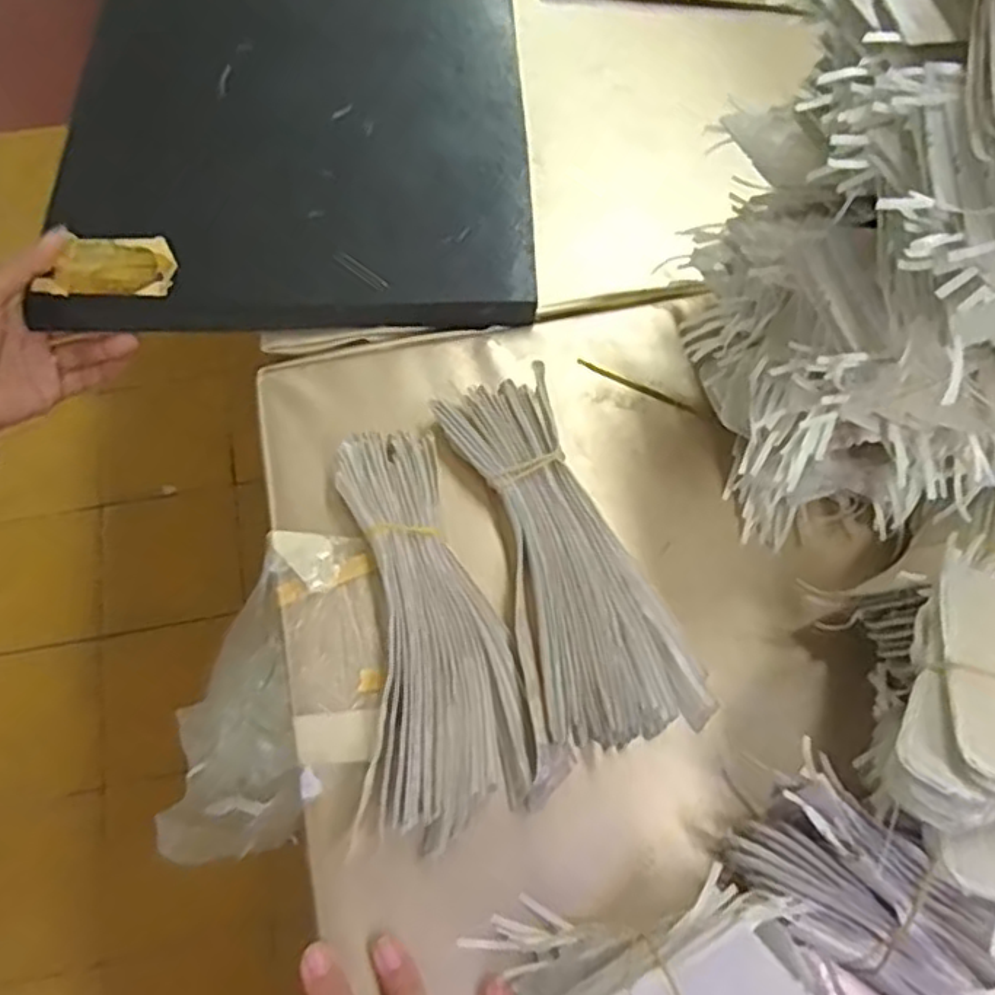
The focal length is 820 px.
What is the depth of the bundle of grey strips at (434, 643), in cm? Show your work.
Edge pixels: (399, 433), (447, 847)
Real span ≈ 21.3 cm
Span in pixels = √((447 − 399)² + (847 − 433)²) = 417 px
Distance from the camera = focal length × real span ÷ span in pixels = 820 × 21.3 ÷ 417 = 41.9 cm
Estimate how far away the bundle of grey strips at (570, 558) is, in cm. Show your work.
Edge pixels: (485, 386), (620, 749)
Real span ≈ 20.6 cm
Span in pixels = √((620 − 485)² + (749 − 386)²) = 387 px
Distance from the camera = focal length × real span ÷ span in pixels = 820 × 20.6 ÷ 387 = 43.6 cm
